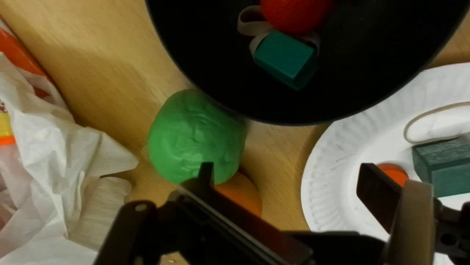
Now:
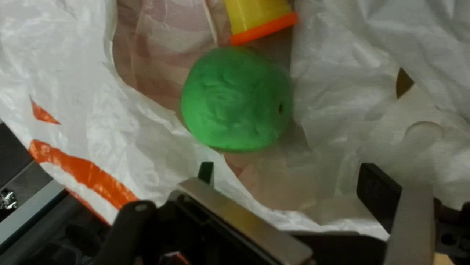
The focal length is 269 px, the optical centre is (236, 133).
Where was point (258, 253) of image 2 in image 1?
on the gripper
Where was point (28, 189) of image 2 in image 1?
out of view
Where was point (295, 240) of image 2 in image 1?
on the gripper
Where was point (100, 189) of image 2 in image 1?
out of view
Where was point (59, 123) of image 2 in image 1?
out of view
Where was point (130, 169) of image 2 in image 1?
out of view
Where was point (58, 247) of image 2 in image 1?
out of view
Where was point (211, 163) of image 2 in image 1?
on the gripper
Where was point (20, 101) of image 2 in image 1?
out of view
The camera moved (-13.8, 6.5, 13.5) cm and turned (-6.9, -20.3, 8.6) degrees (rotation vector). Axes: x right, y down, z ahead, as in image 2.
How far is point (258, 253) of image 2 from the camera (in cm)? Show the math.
Same point in image 1: it moves with the camera, so can't triangulate
Estimated depth ≈ 7.6 cm
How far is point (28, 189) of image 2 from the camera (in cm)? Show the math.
Same point in image 1: out of view, so can't triangulate
Estimated depth ≈ 171.4 cm
